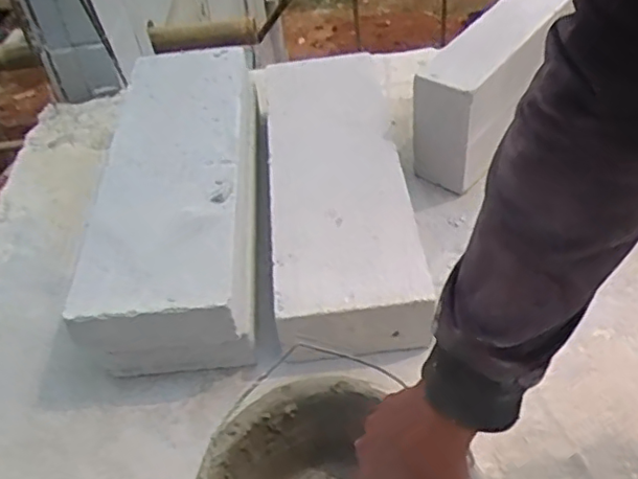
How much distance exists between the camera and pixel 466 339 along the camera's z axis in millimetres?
376

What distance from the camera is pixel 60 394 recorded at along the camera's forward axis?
823 millimetres

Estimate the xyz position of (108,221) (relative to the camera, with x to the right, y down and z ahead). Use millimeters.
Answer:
(-276, -24, 827)

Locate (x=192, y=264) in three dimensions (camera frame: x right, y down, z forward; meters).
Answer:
(-0.157, 0.031, 0.785)

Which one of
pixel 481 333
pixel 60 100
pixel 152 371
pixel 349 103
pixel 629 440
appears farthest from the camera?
pixel 60 100

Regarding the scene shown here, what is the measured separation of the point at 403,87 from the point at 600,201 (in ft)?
3.128

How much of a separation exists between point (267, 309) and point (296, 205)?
0.152 m

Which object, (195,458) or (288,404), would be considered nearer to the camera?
(288,404)

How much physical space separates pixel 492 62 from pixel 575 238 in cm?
65.7

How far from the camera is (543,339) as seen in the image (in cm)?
37.5

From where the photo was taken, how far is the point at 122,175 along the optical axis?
909 mm

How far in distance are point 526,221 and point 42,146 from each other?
1123 millimetres

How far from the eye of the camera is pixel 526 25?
97.9cm

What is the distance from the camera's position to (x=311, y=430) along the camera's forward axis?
647 mm

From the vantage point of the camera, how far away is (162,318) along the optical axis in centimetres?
73.7

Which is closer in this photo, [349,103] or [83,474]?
[83,474]

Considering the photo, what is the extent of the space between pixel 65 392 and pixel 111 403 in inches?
2.50

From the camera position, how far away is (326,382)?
61.9 cm

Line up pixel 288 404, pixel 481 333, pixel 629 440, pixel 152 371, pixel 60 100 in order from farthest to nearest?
pixel 60 100 → pixel 152 371 → pixel 629 440 → pixel 288 404 → pixel 481 333

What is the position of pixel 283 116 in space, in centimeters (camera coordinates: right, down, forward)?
(-5.8, -20.5, 105.3)

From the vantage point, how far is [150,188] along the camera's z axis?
0.863m

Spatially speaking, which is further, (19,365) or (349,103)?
(349,103)

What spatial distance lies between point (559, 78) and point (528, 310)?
12.7 centimetres
